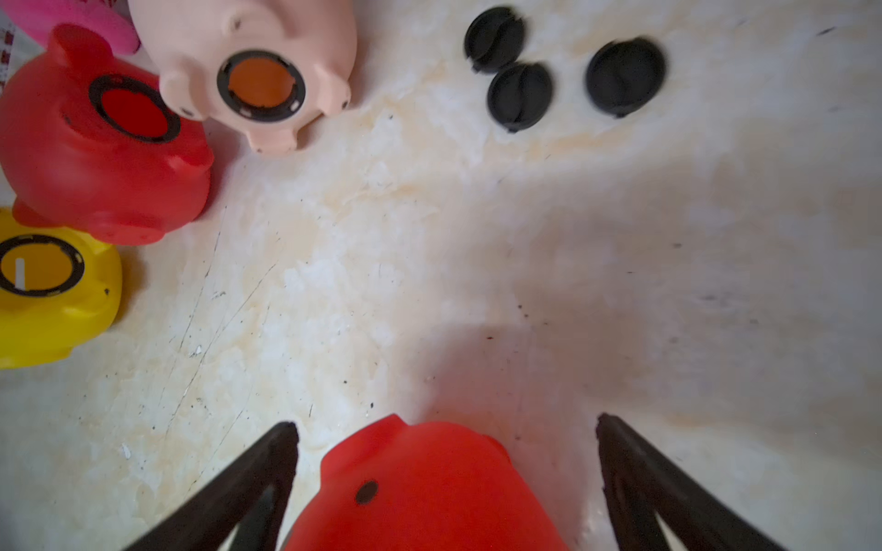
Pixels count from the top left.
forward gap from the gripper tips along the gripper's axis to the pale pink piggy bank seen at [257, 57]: 13 centimetres
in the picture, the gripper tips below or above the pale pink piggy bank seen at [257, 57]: below
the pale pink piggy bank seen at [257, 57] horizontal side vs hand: left
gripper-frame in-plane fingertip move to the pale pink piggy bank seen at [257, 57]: left 10 centimetres, up 11 centimetres
